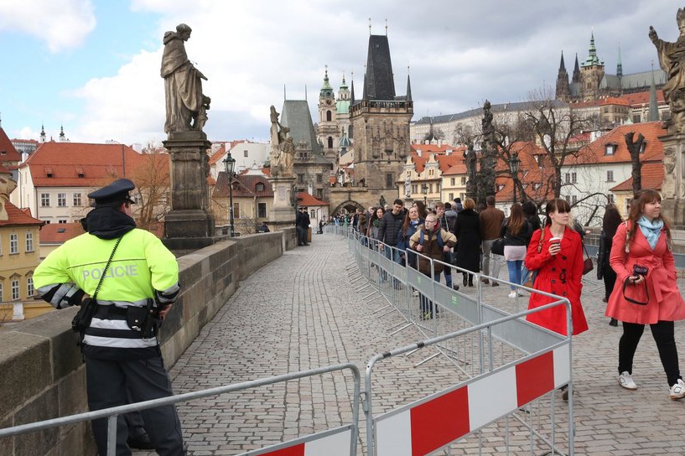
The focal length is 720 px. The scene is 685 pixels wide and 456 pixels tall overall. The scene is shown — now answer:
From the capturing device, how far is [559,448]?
5.07 metres

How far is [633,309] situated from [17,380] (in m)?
5.00

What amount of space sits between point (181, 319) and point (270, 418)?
3.04 m

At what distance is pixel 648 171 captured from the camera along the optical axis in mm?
50405

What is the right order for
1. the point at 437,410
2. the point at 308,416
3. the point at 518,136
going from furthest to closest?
the point at 518,136 → the point at 308,416 → the point at 437,410

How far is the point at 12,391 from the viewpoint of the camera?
3746mm

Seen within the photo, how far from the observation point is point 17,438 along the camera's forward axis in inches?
146

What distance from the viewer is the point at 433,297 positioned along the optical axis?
9328 mm

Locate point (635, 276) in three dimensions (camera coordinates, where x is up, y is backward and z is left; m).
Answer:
(-0.43, -6.31, -2.59)

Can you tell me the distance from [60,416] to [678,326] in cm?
853

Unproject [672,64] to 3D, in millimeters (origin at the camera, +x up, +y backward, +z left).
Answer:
(3800, -16554, -7658)

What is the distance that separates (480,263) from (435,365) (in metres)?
5.37

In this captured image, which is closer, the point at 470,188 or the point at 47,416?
the point at 47,416

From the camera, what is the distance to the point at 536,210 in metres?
12.3

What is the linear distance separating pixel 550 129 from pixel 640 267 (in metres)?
29.5

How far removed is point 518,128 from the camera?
1768 inches

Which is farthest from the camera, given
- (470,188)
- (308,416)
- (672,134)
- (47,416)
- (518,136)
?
(518,136)

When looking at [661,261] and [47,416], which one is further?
[661,261]

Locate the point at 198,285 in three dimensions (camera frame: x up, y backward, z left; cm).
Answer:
(-80, -1010, 201)

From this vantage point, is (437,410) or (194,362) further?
(194,362)

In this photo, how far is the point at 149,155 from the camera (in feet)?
199

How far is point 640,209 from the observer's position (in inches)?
253

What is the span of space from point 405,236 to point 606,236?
12.5 feet
